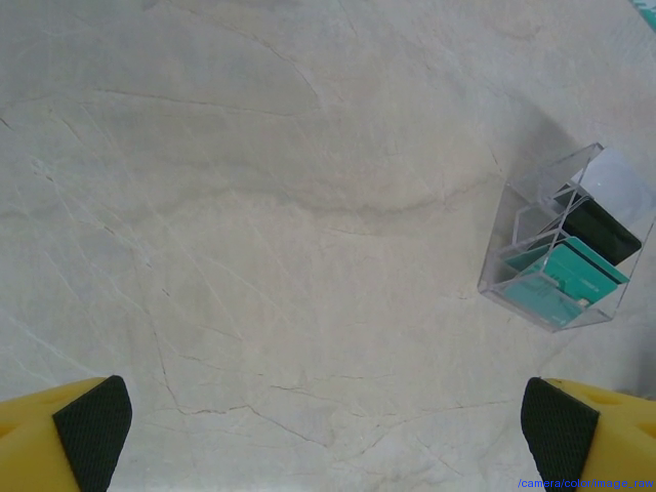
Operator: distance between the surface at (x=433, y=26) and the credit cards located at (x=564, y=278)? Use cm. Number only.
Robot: 21.2
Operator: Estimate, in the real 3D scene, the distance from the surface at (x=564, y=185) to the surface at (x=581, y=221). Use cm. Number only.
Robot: 2.9
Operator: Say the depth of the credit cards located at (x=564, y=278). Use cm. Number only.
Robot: 30.3
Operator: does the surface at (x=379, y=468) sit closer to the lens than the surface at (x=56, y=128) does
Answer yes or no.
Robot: no
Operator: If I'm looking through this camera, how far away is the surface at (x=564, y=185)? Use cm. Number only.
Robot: 29.2
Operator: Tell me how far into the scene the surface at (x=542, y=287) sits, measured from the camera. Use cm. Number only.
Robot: 30.5
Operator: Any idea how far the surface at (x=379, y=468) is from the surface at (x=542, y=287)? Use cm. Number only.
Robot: 17.9
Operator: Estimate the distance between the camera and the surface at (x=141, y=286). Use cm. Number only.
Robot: 19.4
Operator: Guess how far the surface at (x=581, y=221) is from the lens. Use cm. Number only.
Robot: 28.7
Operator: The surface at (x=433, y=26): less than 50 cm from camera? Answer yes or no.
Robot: yes
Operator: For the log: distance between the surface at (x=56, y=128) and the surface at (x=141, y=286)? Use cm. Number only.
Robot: 8.0
